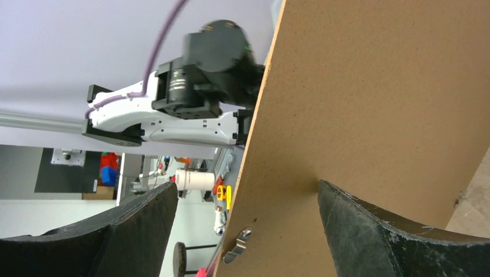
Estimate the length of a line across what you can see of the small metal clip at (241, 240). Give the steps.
Actual span ≈ 2.3 cm
Opposite edges: (227, 263), (250, 228)
Apparent span = sqrt((250 - 227)^2 + (263 - 228)^2) = 42 px
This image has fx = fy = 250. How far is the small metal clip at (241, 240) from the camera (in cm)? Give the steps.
Depth = focal length * actual span / apparent span = 250 * 2.3 / 42 = 13.7 cm
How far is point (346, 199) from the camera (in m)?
0.11
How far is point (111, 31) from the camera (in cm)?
62.6
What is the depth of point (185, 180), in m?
1.03
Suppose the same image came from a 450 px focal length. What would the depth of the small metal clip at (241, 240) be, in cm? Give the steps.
Depth = focal length * actual span / apparent span = 450 * 2.3 / 42 = 24.6 cm
